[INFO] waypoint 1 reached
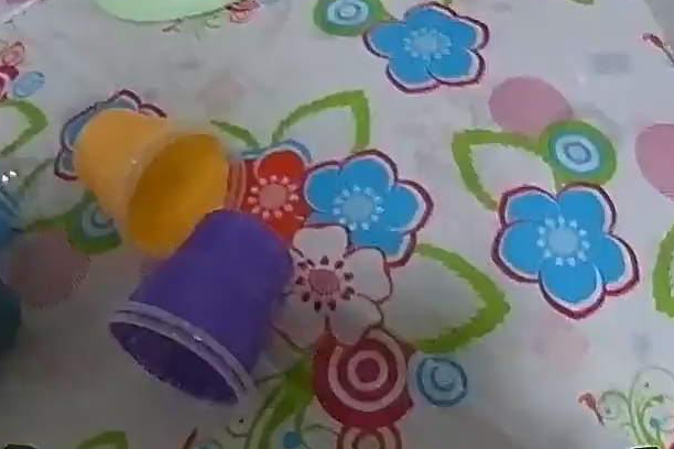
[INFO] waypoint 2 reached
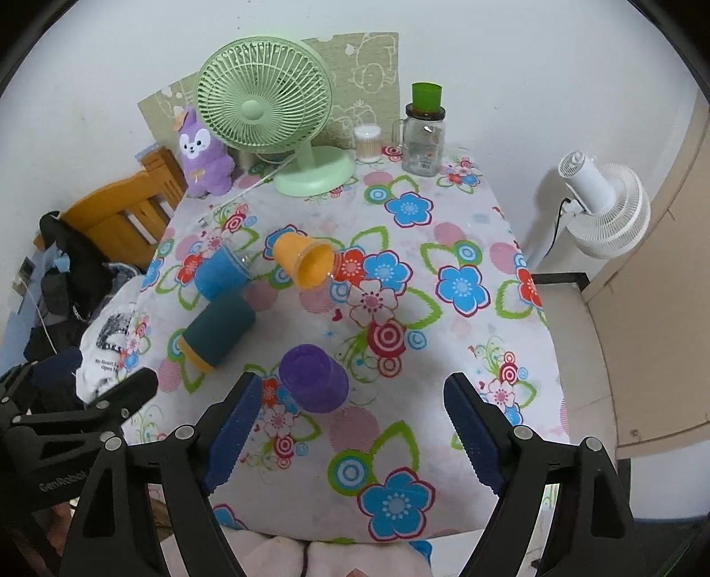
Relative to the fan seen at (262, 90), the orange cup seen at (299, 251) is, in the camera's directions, 5 cm to the right, 22 cm down and 6 cm forward.
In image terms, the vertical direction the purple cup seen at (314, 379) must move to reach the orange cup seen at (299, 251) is up.
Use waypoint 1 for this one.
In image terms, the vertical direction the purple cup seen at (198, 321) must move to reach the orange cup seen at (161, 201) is up.
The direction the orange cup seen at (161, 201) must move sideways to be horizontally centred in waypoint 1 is right.
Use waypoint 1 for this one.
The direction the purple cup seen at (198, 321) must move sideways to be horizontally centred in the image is right.
